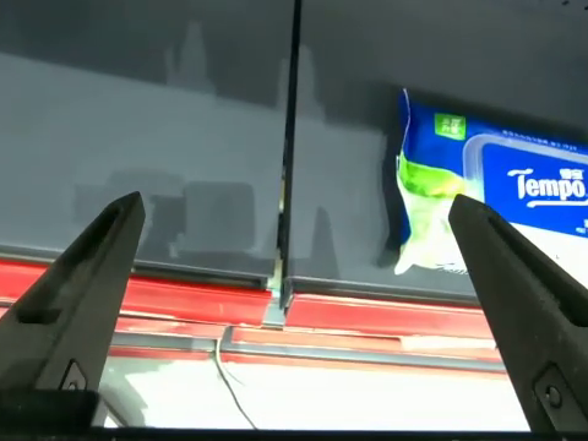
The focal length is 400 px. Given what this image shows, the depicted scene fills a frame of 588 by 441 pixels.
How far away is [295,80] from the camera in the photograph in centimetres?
31.8

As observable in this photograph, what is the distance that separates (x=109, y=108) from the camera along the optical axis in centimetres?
27.1

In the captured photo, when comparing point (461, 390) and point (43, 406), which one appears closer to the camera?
point (43, 406)

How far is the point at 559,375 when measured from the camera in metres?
0.081

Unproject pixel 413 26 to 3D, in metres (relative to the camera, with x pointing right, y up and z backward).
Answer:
(0.106, 0.173, -0.363)

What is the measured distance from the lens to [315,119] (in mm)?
311

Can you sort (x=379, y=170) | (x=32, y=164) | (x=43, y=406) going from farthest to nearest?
(x=379, y=170), (x=32, y=164), (x=43, y=406)

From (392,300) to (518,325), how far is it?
0.192 m

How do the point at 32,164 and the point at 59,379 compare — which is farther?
the point at 32,164

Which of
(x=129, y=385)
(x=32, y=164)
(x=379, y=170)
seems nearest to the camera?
(x=32, y=164)

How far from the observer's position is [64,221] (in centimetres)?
24.3

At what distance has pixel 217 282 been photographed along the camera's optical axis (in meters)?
0.263

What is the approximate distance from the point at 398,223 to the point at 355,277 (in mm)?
55

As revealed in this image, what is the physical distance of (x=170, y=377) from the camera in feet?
3.351

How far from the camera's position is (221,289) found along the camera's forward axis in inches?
10.19

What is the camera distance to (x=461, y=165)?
0.276 metres

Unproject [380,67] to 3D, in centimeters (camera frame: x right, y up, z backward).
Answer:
(7.2, 12.8, -34.1)

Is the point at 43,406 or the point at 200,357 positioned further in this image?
the point at 200,357

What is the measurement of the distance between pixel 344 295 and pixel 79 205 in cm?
18.6

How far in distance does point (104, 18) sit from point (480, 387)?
4.110 ft

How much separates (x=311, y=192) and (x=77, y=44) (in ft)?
0.659

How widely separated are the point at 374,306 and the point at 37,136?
255 mm

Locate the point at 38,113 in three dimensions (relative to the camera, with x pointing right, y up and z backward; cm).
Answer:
(-17.2, 7.2, -25.6)
